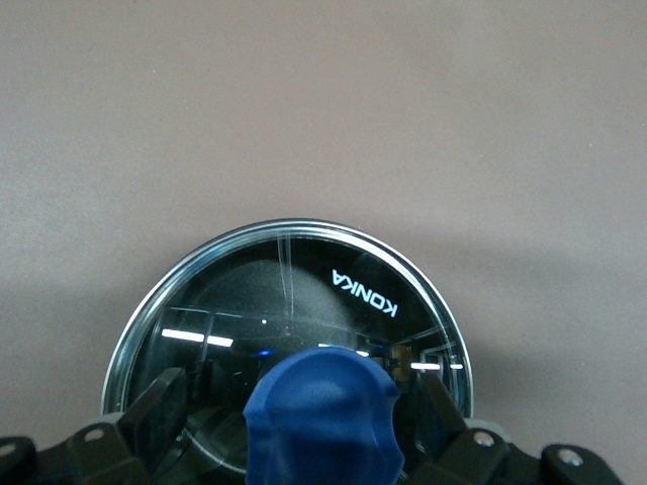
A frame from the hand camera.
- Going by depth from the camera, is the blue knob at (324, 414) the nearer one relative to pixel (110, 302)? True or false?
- true
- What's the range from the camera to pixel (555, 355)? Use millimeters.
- roughly 312 millimeters
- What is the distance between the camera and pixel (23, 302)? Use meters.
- roughly 0.236 meters
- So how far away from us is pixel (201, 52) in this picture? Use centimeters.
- roughly 27.7 centimeters
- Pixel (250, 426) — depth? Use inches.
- roughly 5.6 inches
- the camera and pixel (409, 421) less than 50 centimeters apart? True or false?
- true
